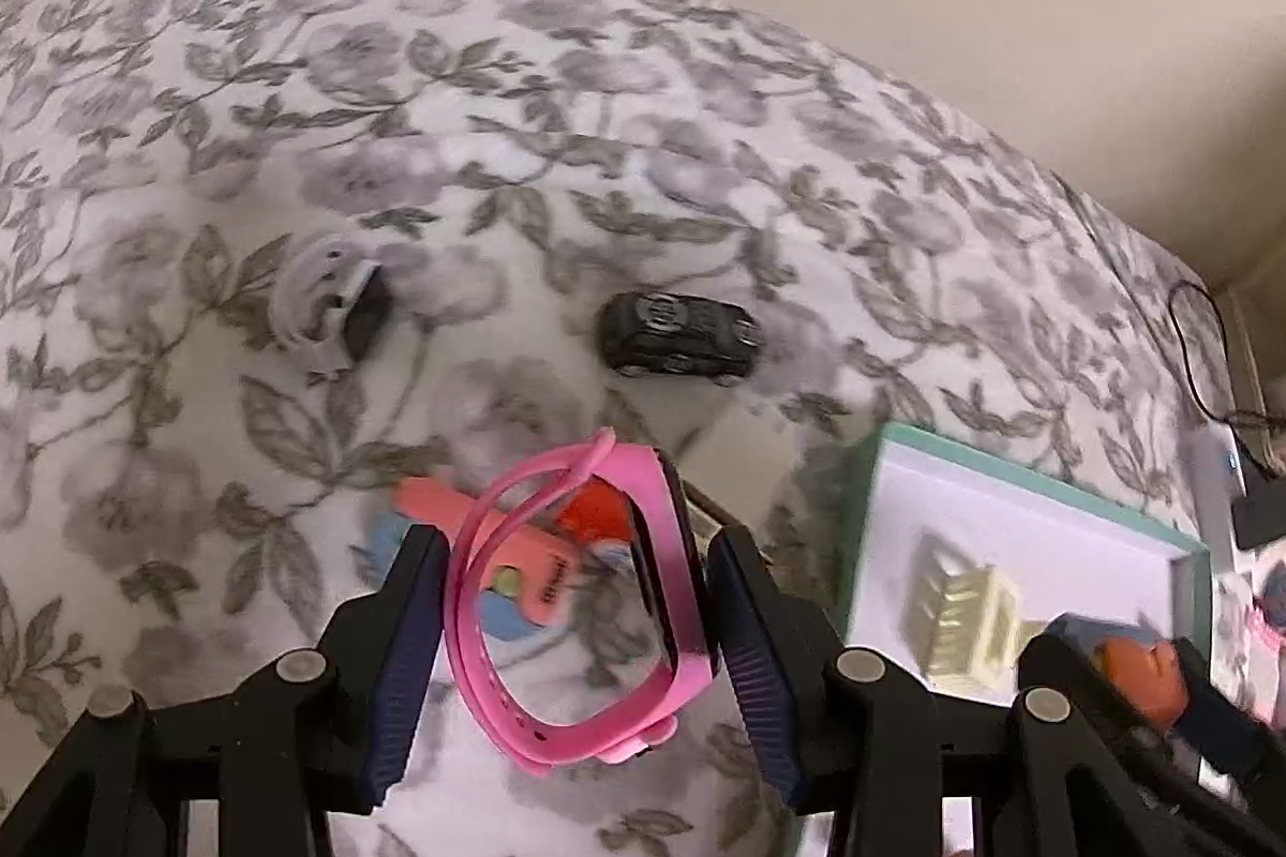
Would the black toy car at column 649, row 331 be narrow enough for fingers opened to 0.02 meters?
Nope
Direction in the image for moving the pink watch to the black toy car? Answer up or down.
Up
Is the black toy car a place that the pink watch reaches by moving closer to the camera or farther from the camera?
Farther
